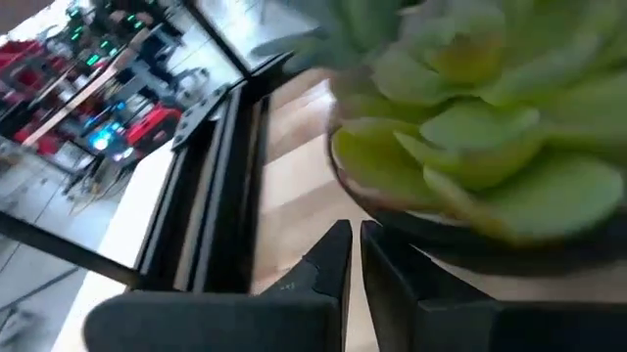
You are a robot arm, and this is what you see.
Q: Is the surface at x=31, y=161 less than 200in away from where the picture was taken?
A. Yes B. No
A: A. Yes
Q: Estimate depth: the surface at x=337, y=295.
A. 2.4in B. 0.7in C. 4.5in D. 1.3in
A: A. 2.4in
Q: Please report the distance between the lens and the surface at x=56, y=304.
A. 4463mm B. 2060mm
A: B. 2060mm
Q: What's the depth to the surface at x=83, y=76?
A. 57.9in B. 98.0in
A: B. 98.0in
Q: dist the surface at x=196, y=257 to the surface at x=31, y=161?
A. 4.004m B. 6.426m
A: A. 4.004m
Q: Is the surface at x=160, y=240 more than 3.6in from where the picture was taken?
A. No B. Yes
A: B. Yes
